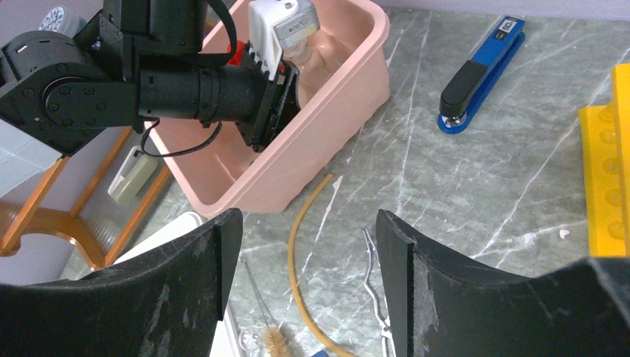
distance camera the yellow rack at pixel <606, 171>
No need to be exact. Reply in plain English.
Measured from the camera, the yellow rack at pixel <606, 171> is 12 inches away.
Which is further into the scene, the blue stapler at pixel <479, 74> or the tan hose at pixel <292, 253>? Reply in plain English.
Between the blue stapler at pixel <479, 74> and the tan hose at pixel <292, 253>, the more distant from the lens is the tan hose.
Not the pixel distance, the real one: how far is the spot at pixel <333, 273> from the spot at pixel <20, 262>? No need to be exact. Reply in plain English.
In the real scene, the spot at pixel <333, 273> and the spot at pixel <20, 262> are separated by 25 inches, point to point.
Find the depth of the spot at pixel <333, 273>. No need to be exact. Reply in plain English.
The distance from the camera to the spot at pixel <333, 273> comes out to 17 inches.
